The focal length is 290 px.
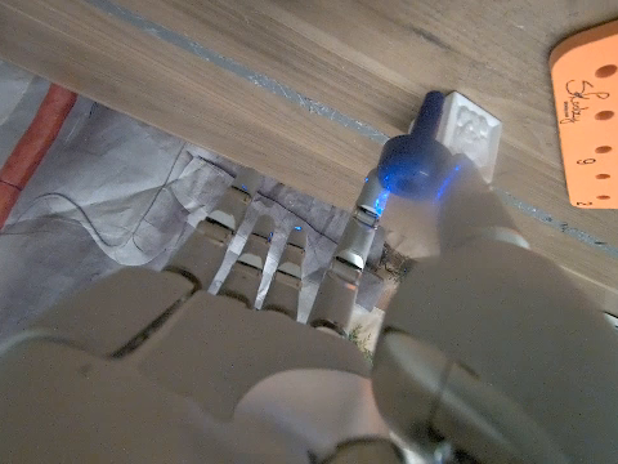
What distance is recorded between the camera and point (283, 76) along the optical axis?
0.28 m

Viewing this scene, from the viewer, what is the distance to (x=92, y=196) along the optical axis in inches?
18.35

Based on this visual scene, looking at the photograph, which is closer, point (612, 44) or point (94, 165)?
point (612, 44)

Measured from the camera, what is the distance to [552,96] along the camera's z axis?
8.26 inches

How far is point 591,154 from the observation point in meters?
0.23

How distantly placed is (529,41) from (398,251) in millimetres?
443

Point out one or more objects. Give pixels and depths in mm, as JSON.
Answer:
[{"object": "blue peg toy", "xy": [419, 160], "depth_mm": 128}]

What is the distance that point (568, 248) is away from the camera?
1.354 feet

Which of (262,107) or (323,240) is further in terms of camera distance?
(323,240)

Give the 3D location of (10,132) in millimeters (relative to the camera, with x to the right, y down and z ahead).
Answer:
(-469, -145, 446)

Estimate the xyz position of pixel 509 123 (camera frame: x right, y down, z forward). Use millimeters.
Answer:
(163, -82, 243)

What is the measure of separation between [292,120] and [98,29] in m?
0.22

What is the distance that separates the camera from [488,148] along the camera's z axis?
238 millimetres

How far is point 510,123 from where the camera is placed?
0.796 feet

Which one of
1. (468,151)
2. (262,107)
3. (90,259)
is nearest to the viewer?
(468,151)

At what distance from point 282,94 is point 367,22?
0.398 feet

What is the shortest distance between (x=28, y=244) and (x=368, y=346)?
58.1 cm

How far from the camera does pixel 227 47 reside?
0.27 m
